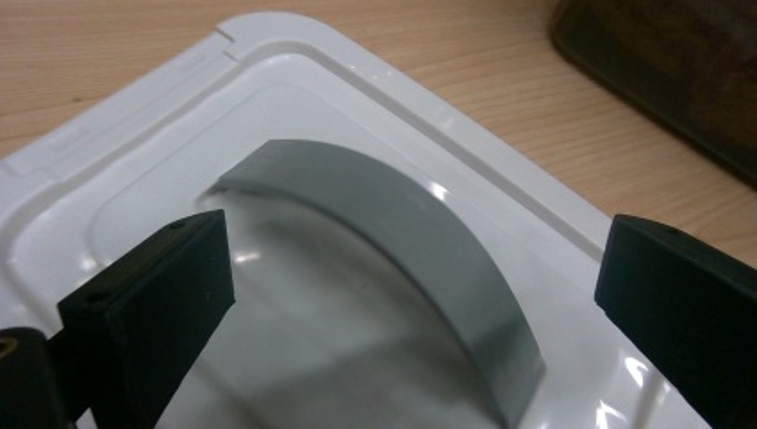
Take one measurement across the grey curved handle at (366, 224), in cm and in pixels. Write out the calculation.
True size ≈ 11.9 cm
Endpoints: (269, 141), (541, 372)
Size in the image = √((541 - 269)² + (372 - 141)²) = 357 px
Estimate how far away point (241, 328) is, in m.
0.13
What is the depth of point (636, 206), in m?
0.17
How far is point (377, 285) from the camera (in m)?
0.14
